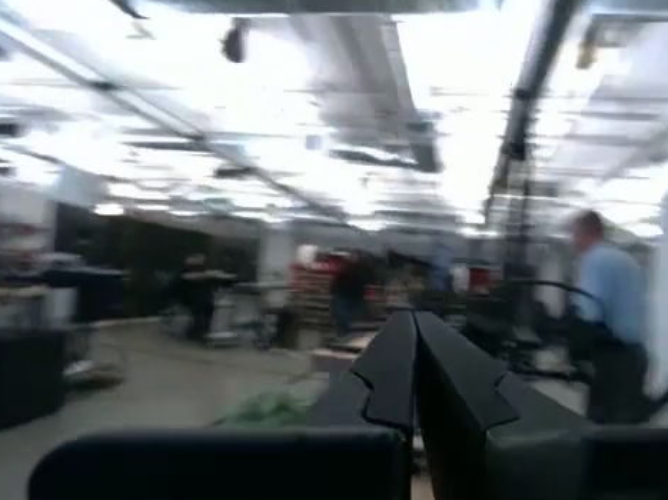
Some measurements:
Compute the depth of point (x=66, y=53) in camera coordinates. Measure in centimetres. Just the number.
432.2
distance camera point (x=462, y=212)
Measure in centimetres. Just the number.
510.1
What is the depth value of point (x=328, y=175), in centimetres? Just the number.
530.7
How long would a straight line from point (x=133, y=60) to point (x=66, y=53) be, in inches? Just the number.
24.5
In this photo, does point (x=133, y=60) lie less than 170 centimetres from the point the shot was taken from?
No.
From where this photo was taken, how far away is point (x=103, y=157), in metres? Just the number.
5.388
